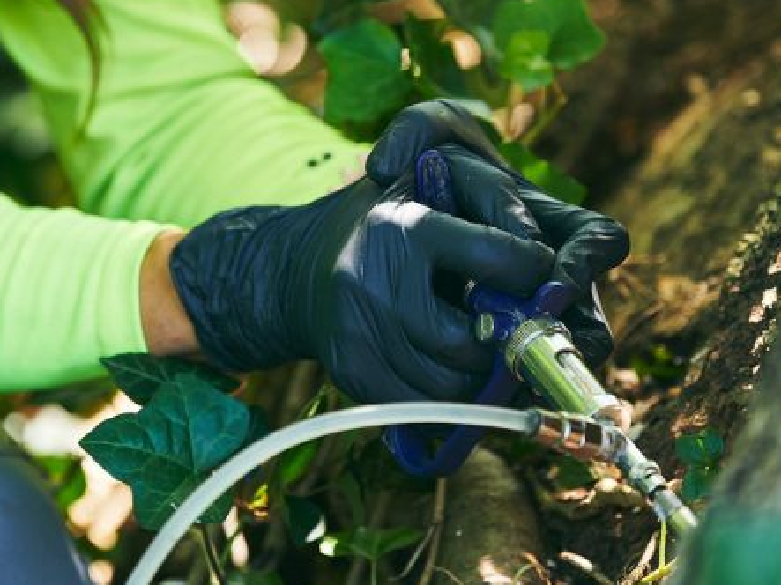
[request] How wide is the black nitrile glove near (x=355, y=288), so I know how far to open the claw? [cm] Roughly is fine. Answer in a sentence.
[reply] In reality, the black nitrile glove near (x=355, y=288) is 9 cm wide.
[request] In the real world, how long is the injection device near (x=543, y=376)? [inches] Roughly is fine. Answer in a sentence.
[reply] The span of the injection device near (x=543, y=376) along its longest direction is 7 in.
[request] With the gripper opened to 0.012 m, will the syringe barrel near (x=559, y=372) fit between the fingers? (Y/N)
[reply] N
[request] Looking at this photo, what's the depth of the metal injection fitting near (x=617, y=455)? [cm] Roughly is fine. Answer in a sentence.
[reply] The metal injection fitting near (x=617, y=455) lies at roughly 101 cm from the camera.
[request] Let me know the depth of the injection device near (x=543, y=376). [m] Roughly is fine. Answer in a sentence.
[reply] The injection device near (x=543, y=376) appears at a camera distance of 1.01 m.
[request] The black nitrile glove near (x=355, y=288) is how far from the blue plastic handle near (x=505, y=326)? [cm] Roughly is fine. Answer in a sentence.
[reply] The real-world distance between the blue plastic handle near (x=505, y=326) and the black nitrile glove near (x=355, y=288) is approximately 7 cm.
